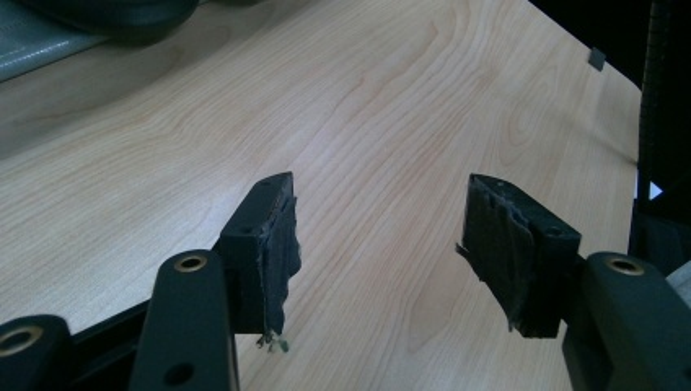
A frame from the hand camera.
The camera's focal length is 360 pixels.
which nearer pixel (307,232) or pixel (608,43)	Pixel (307,232).
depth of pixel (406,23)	33 centimeters.
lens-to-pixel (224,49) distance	24 centimeters.
